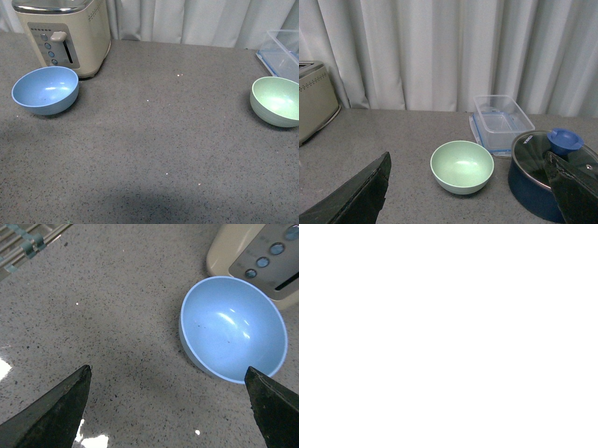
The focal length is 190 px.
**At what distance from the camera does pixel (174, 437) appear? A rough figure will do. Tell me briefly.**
The distance from the camera to pixel (174, 437) is 212 millimetres.

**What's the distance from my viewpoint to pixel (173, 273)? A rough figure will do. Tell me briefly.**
Along the camera's viewing axis, pixel (173, 273) is 295 millimetres out.

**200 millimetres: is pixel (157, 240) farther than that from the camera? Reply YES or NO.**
YES.

